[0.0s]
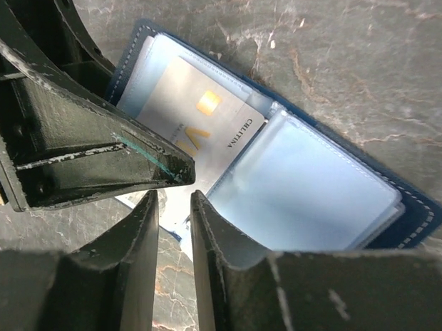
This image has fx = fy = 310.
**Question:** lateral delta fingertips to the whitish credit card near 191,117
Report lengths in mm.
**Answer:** right 9

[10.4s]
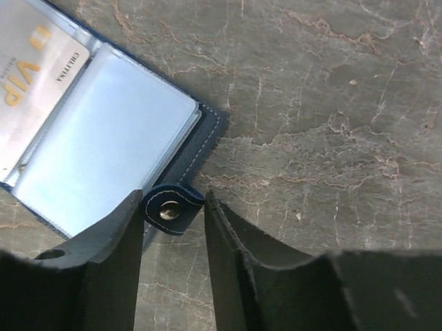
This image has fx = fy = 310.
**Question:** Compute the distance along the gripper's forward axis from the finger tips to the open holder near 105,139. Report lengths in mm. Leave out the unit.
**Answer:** 28

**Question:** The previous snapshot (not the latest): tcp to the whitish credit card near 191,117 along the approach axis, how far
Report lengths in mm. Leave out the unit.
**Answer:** 35

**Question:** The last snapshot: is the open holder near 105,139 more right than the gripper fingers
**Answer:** no

